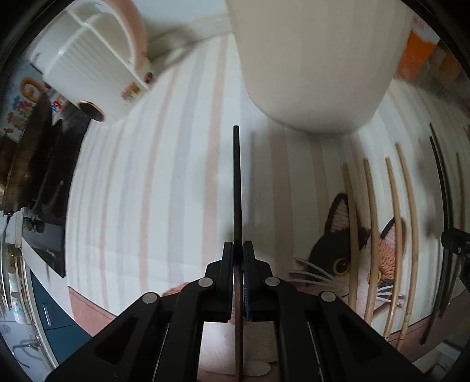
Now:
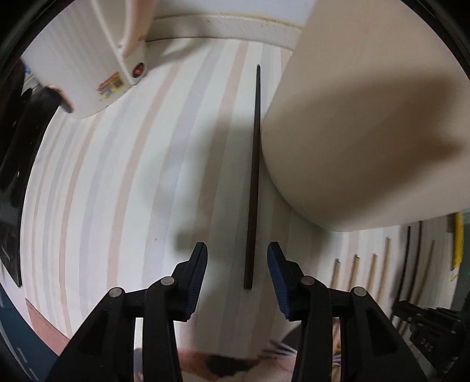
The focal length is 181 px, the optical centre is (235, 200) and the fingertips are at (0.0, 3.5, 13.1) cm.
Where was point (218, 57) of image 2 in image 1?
[206, 52]
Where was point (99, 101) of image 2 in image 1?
[124, 105]
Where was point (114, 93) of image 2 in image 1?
[135, 98]
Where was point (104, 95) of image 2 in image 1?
[127, 100]
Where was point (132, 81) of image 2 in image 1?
[146, 86]
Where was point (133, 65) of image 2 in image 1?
[144, 74]
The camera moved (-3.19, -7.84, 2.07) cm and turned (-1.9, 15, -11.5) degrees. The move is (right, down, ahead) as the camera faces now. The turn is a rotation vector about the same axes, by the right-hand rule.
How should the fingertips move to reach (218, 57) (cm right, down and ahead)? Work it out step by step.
Same point in image 1: (206, 52)
Lens distortion: too large to triangulate
Estimated depth ~ 19.4 cm
Right of the camera ~ -2.5 cm
Down from the camera ~ -20.1 cm
From the fingertips = (right, down, depth) - fingertips = (-2.5, -20.1, 19.4) - (0.0, 3.5, 13.1) = (-2.5, -23.6, 6.3) cm
Is that point where the fingertips would close? no
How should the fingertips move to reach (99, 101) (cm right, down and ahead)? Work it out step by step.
Same point in image 1: (124, 105)
Lens distortion: too large to triangulate
Estimated depth ~ 14.4 cm
Right of the camera ~ -16.3 cm
Down from the camera ~ -11.8 cm
From the fingertips = (right, down, depth) - fingertips = (-16.3, -11.8, 14.4) - (0.0, 3.5, 13.1) = (-16.3, -15.3, 1.3) cm
Is that point where the fingertips would close? no
